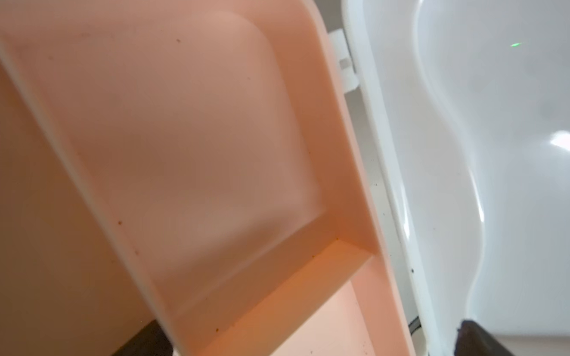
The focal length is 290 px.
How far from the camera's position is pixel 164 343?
3.80 inches

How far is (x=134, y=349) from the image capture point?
0.278ft

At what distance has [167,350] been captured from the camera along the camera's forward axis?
0.321ft

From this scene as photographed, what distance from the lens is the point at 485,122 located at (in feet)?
0.39
